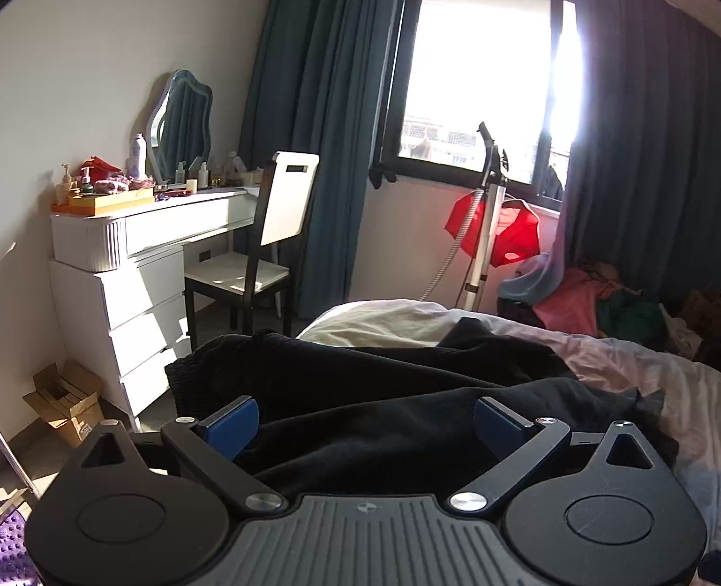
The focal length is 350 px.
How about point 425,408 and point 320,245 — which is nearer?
point 425,408

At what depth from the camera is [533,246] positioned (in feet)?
4.194

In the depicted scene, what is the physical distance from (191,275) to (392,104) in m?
1.316

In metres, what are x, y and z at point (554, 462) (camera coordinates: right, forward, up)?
(0.051, 0.074, -0.044)

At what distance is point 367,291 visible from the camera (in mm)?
1903

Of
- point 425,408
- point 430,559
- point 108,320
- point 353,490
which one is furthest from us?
point 108,320

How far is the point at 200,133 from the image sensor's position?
1.374m

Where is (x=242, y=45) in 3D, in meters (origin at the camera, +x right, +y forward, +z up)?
(-0.624, 1.434, 1.325)

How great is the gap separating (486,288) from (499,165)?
0.662 meters

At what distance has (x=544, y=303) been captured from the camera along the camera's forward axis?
4.194ft

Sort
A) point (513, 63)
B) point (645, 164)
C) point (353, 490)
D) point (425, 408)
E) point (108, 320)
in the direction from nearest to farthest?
point (353, 490)
point (425, 408)
point (108, 320)
point (645, 164)
point (513, 63)

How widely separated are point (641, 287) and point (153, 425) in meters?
2.309

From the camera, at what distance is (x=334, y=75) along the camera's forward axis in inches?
59.39

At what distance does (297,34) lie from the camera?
1.480 m

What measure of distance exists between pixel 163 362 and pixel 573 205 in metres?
1.735

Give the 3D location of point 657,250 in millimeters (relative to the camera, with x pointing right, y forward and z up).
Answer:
(1508, 1288, 247)

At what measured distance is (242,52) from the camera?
4.790ft

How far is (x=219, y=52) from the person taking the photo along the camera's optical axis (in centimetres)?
131.3

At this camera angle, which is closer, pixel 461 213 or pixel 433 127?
pixel 461 213

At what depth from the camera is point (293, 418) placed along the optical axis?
12.43 inches

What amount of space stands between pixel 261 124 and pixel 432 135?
0.916m

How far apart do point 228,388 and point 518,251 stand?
1256 mm

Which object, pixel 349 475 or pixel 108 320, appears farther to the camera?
pixel 108 320
